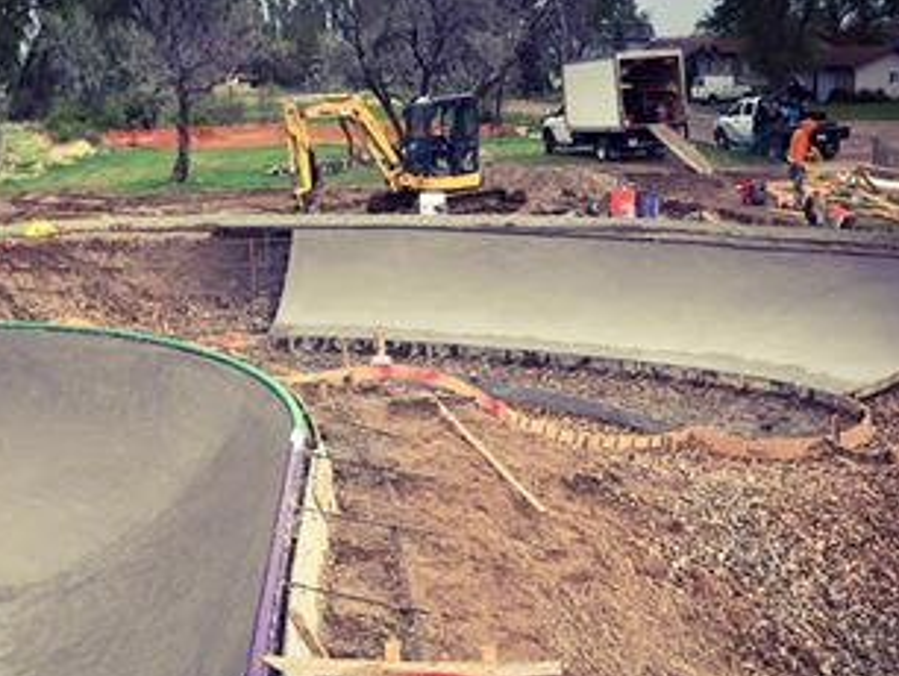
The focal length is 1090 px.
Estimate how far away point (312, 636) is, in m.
7.742
